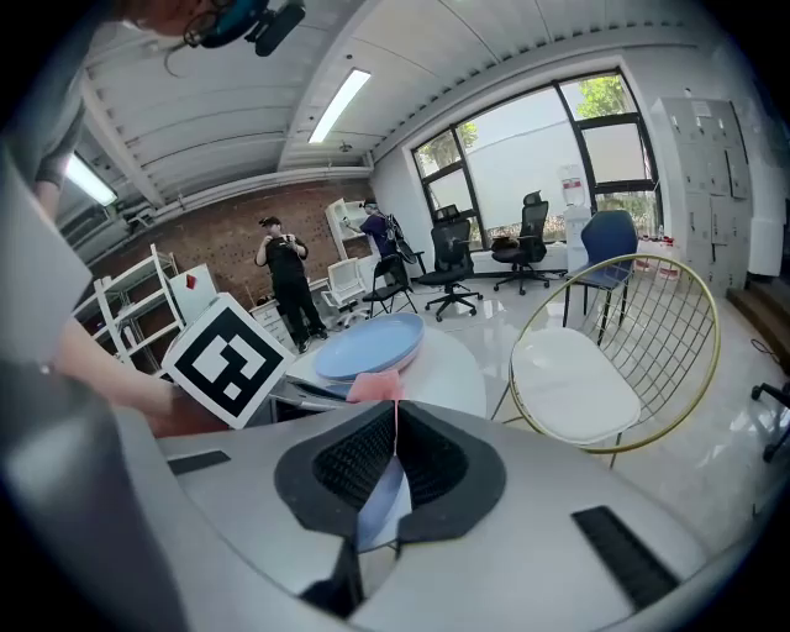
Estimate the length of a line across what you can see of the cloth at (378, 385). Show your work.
True size ≈ 6.2 cm
Endpoints: (350, 387), (401, 385)
Size in pixels = √((401 - 350)² + (387 - 385)²) = 51 px
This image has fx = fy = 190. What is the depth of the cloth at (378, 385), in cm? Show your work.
Depth = focal length · true size / size in pixels = 190 · 6.2 / 51 = 23.1 cm
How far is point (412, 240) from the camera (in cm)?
344.0
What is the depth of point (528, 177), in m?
1.860
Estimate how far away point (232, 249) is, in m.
2.153
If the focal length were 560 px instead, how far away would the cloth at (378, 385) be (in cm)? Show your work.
Depth = focal length · true size / size in pixels = 560 · 6.2 / 51 = 68.1 cm
